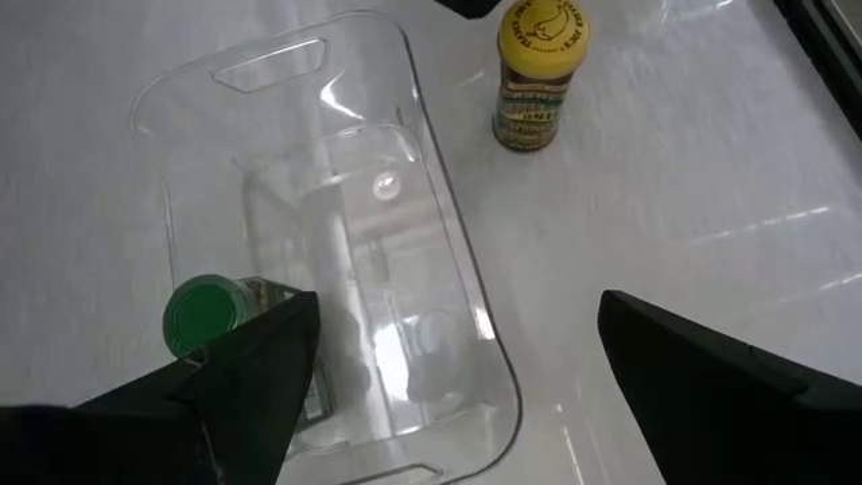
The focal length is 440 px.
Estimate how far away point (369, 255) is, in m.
0.329
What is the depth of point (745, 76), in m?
0.329
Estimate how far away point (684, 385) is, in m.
0.078
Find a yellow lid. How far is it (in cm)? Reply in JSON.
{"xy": [546, 27], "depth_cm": 23.2}
